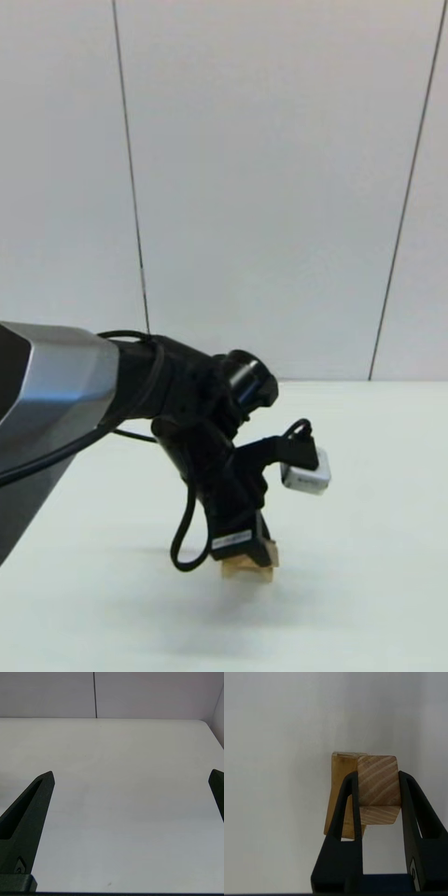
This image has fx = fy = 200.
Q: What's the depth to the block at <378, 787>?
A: About 11.4 centimetres
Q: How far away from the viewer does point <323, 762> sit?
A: About 18.1 centimetres
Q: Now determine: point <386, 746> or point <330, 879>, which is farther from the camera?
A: Point <386, 746>
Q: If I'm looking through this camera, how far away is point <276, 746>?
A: About 18.1 centimetres
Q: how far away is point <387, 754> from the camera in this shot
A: About 17.4 centimetres
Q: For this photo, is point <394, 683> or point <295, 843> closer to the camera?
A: Point <394, 683>
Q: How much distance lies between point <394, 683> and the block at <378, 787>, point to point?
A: About 9.7 centimetres
